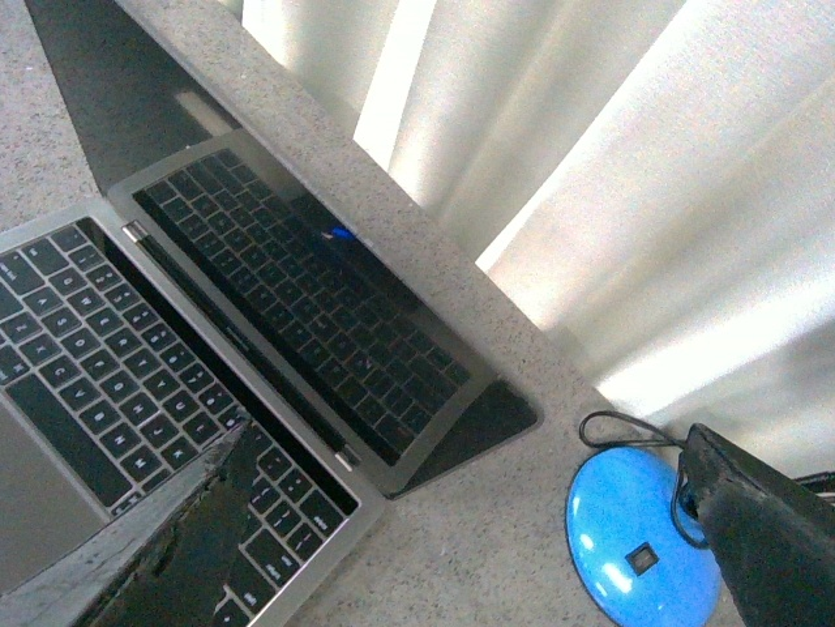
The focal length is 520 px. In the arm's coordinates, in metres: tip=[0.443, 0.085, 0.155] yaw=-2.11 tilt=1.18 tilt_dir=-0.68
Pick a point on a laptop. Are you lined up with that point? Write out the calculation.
Laptop: pixel (184, 303)
Where the gripper would land if lowered straight down: (279, 602)
Error right in the picture: about -0.096 m
Error up in the picture: about 0.176 m
Picture right, in the arm's axes = (cos(yaw), sin(yaw)) = (cos(-2.11), sin(-2.11)) = (-0.513, -0.858)
Picture up, in the arm's axes = (-sin(yaw), cos(yaw)) = (0.858, -0.513)
Move = error right * picture right + error up * picture up = -0.096 * (-0.513, -0.858) + 0.176 * (0.858, -0.513) = (0.200, -0.008) m
Goal = tip + move = (0.443, 0.085) + (0.200, -0.008) = (0.643, 0.077) m
Length of the move = sqrt(0.200^2 + (-0.008)^2) = 0.200 m
Lined up (within 0.02 m)? 0.200 >= 0.02, so no
